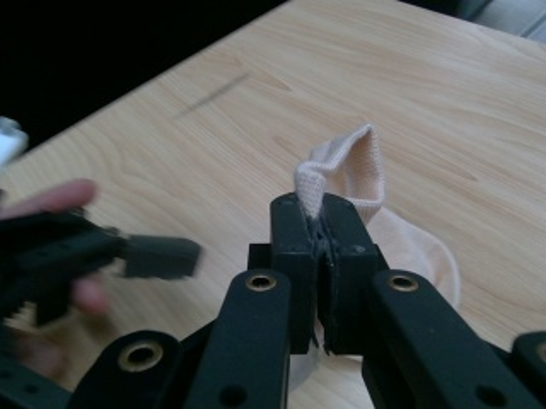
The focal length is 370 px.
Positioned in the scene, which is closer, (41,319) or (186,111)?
(41,319)

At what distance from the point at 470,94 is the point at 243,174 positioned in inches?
7.92

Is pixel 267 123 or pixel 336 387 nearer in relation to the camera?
pixel 336 387

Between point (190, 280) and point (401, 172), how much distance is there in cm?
16.4

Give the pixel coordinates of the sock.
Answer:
(345,171)

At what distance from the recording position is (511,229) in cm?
22.7

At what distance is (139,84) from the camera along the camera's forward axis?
16.39 inches

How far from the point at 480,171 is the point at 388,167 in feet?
0.206

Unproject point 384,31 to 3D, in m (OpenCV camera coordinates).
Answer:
(0.115, -0.179, 0.379)

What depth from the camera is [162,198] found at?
28.1 centimetres

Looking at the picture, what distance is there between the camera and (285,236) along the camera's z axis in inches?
3.31

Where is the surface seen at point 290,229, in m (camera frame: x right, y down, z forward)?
(0.004, 0.006, 0.087)

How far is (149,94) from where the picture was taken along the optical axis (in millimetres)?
365

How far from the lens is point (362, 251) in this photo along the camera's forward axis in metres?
0.077

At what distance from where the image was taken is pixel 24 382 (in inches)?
4.87

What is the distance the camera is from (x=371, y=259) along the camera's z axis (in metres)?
0.076

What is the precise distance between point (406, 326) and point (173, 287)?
0.645ft

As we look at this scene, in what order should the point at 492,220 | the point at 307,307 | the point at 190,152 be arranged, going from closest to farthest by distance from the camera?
the point at 307,307
the point at 492,220
the point at 190,152
